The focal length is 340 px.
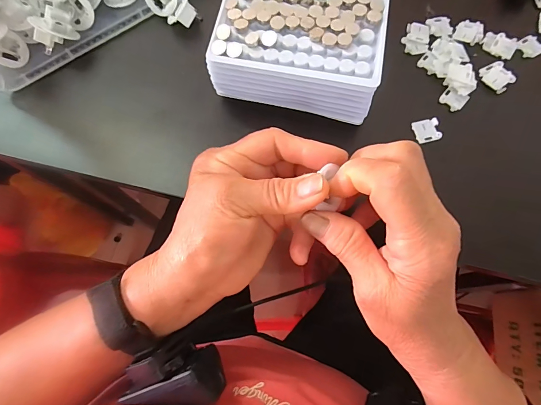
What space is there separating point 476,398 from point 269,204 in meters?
0.172

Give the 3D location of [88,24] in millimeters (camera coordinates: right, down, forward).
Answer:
(-173, -169, 328)

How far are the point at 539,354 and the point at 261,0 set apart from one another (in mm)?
534

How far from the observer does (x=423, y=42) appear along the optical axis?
319mm

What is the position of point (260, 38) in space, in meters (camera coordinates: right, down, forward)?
(-0.007, -0.124, 0.261)

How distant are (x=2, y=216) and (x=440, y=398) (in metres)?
1.207

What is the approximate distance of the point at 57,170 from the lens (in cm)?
53.2

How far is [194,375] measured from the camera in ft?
0.689

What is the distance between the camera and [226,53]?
0.257m

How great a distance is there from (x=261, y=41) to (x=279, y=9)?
0.105 ft

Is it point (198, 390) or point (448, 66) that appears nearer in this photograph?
point (198, 390)

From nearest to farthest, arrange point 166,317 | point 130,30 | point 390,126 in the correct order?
1. point 166,317
2. point 390,126
3. point 130,30

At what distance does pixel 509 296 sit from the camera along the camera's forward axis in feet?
1.644

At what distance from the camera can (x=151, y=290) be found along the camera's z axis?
0.210 meters

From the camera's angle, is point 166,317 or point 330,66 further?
point 330,66

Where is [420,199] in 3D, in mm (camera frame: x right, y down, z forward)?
(78, -1, 175)

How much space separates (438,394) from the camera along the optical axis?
0.680 ft

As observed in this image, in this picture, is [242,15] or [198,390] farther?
[242,15]

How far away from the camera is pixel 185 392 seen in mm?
210

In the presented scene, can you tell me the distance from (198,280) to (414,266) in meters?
0.123

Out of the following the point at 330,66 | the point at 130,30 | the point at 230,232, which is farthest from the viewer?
the point at 130,30

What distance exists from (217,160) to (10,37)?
242 mm

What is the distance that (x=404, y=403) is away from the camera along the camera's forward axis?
25.2 centimetres
